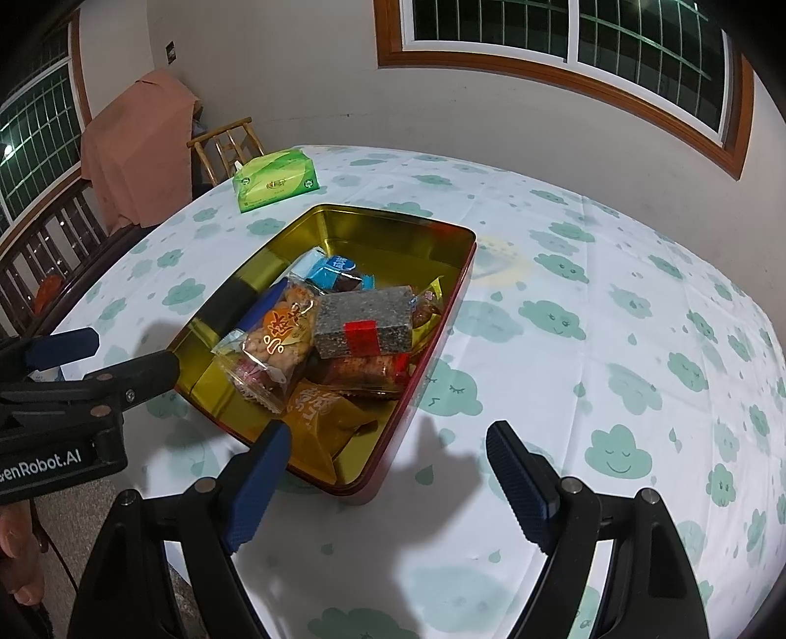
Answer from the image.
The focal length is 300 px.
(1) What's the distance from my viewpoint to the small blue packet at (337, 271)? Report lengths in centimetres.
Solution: Roughly 22.0 centimetres.
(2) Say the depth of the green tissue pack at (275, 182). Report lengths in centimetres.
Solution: Around 39.4 centimetres.
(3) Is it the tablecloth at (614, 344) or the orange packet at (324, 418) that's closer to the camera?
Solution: The orange packet is in front.
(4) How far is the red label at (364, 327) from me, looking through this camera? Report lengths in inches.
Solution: The camera is 6.7 inches from the red label at (364, 327).
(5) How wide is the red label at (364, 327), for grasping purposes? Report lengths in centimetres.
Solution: I'd estimate 1.8 centimetres.
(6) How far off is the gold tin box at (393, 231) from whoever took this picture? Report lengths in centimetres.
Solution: The camera is 28.5 centimetres from the gold tin box at (393, 231).
